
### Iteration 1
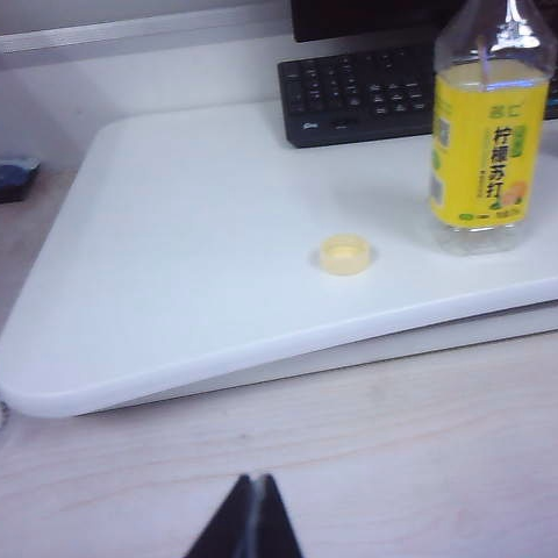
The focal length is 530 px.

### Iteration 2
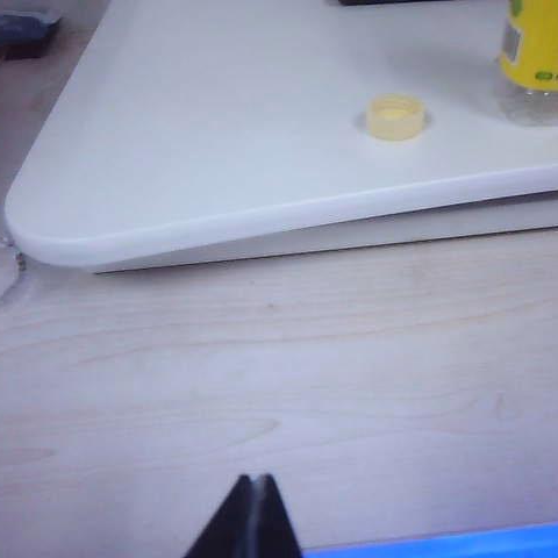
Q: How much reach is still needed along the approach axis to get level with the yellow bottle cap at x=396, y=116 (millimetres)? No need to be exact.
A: 243
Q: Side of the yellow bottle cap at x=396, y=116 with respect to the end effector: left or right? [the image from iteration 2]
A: right
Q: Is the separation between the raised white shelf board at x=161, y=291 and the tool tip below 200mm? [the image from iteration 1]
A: No.
